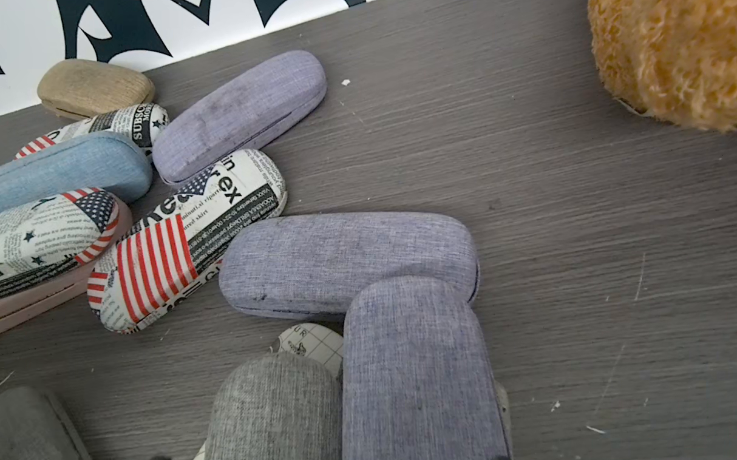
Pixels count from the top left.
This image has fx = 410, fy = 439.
**What's the z-distance of pixel 83,335 from the camera? Roughly is fine.**
29 cm

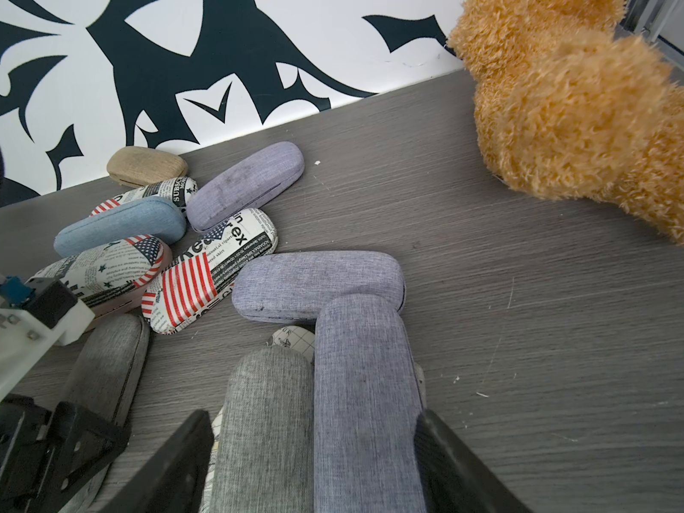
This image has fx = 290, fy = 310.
**What's the z-distance of pixel 608,431 from the camera? Roughly is fine.**
19 cm

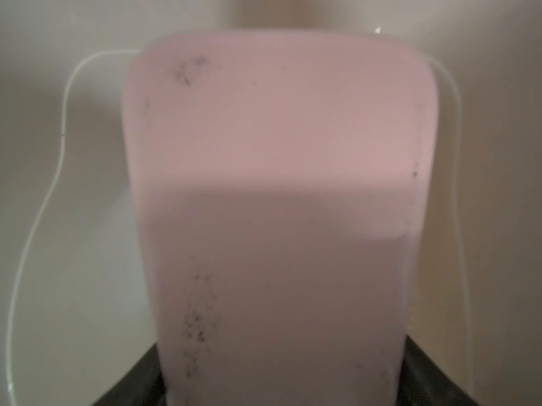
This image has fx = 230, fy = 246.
**What's the z-distance of pixel 125,387 from the camera? Roughly is fine.**
6 cm

